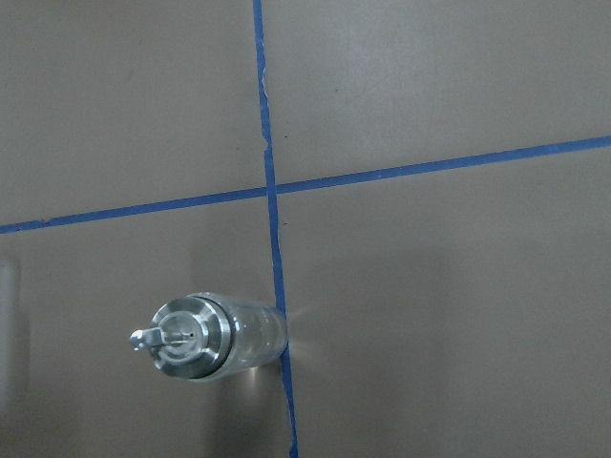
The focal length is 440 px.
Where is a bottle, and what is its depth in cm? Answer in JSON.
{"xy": [204, 336], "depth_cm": 27.2}
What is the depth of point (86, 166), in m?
0.504
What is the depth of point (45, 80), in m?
0.536
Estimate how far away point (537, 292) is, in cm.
40.8
